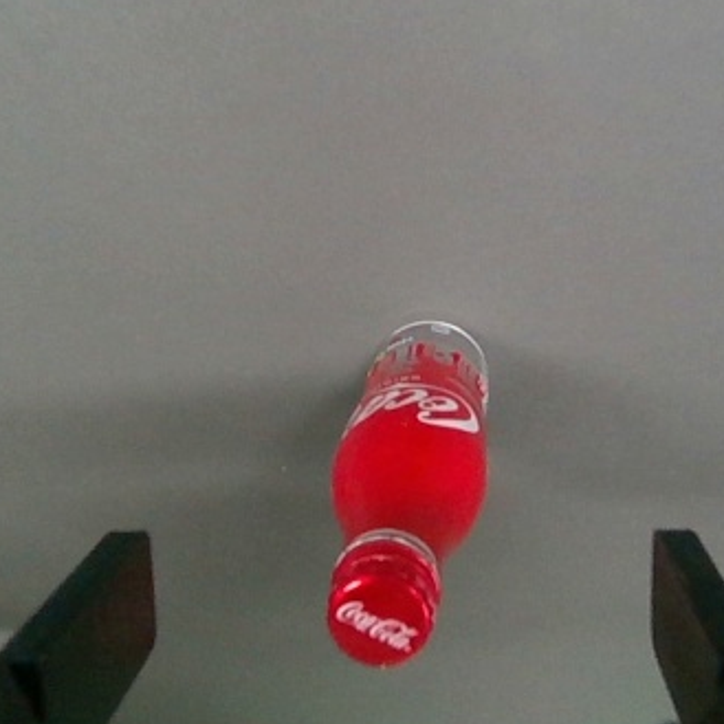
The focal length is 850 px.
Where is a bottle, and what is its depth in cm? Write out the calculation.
Pixel: (408, 463)
Edge pixels: (332, 491), (482, 496)
Apparent size = sqrt((482 - 332)**2 + (496 - 491)**2) = 150 px
Physical size ~ 4.6 cm
Distance from the camera = focal length * physical size / apparent size = 850 * 4.6 / 150 = 26.1 cm
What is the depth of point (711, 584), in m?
0.117
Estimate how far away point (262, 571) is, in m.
0.415
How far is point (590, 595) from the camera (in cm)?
41.2
